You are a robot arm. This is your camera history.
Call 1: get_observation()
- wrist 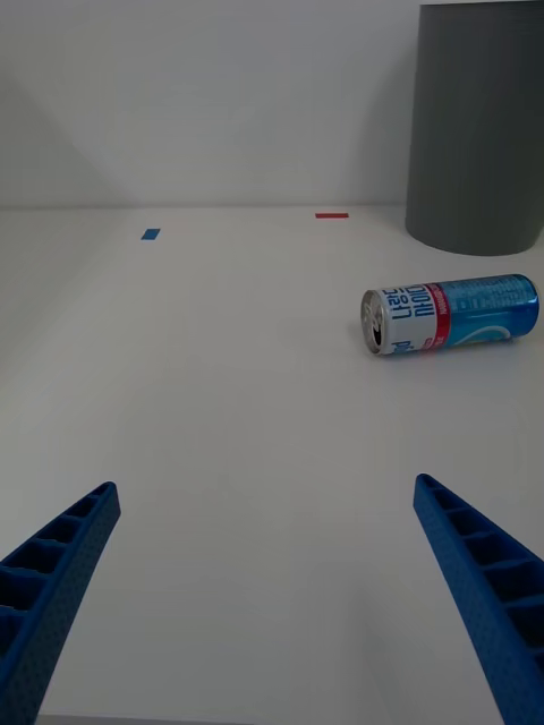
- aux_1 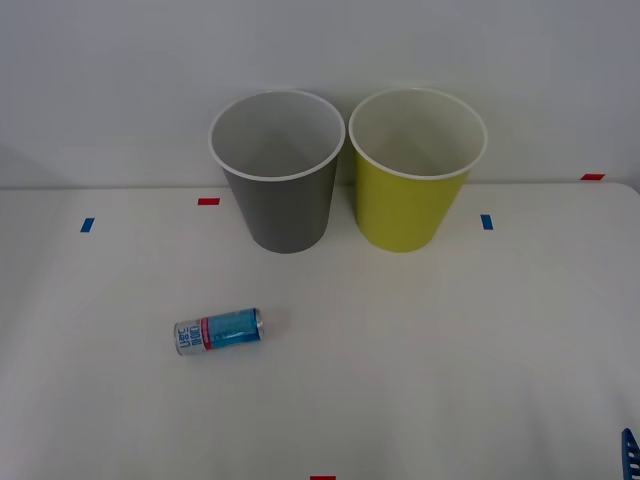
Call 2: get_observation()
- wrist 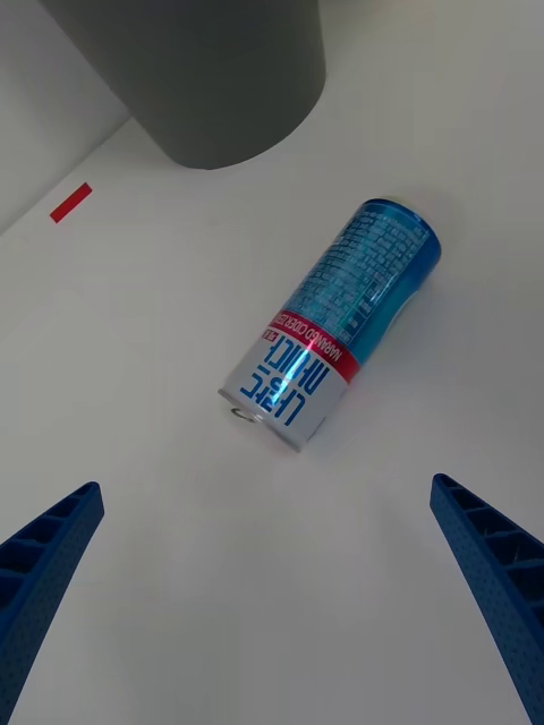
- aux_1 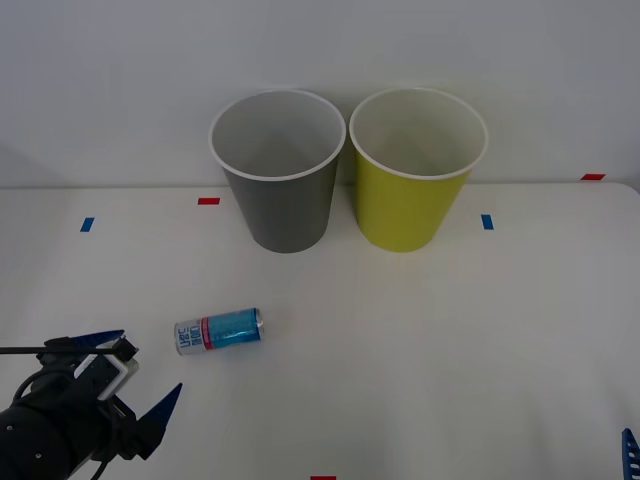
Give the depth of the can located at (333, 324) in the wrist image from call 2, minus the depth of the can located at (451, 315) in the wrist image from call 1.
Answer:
-12.7cm
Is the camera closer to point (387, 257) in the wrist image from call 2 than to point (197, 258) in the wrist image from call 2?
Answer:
yes
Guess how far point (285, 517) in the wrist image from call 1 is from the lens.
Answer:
about 25.1cm
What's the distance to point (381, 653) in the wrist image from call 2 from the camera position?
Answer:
about 19.5cm
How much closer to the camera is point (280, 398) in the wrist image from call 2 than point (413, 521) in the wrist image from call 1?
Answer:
4.1cm
